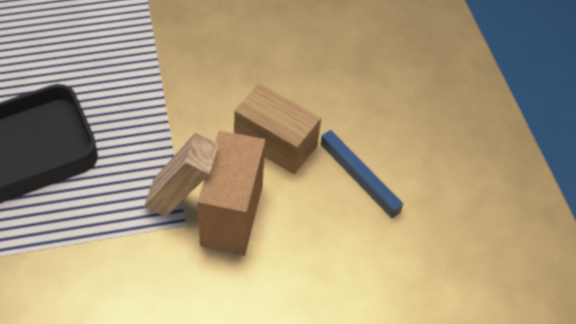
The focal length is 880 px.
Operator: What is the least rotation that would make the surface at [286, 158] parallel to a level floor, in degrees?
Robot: About 90°.
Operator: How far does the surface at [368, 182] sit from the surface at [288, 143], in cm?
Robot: About 11.3 cm.
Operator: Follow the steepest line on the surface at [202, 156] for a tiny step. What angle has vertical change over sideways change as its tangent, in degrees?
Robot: About 26°.
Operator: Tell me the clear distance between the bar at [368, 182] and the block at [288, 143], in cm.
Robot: About 0.4 cm.
